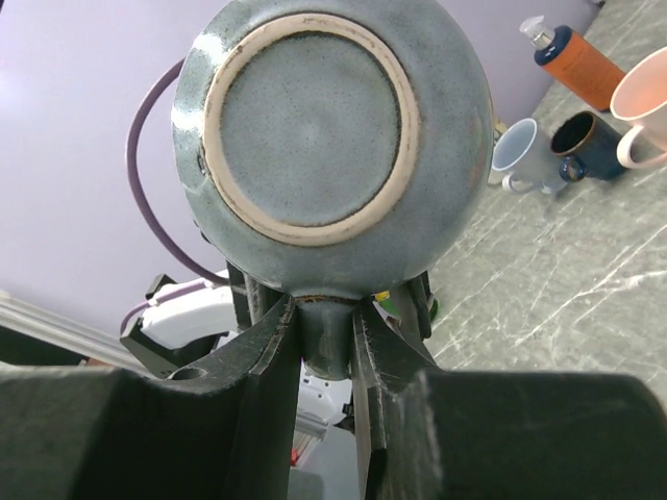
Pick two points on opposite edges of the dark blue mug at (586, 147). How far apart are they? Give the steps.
True size ≈ 8.5 cm
Endpoints: (581, 112), (592, 177)
Size in the image = sqrt((592 - 581)^2 + (177 - 112)^2) = 66 px
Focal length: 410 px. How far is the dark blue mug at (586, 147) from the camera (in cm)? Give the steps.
Depth = focal length * true size / size in the image = 410 * 8.5 / 66 = 52.8 cm
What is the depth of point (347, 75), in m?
0.096
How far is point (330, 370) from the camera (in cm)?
7.6
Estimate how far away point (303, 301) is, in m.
0.117
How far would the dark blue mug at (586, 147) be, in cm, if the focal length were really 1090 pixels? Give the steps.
Depth = focal length * true size / size in the image = 1090 * 8.5 / 66 = 140.4 cm
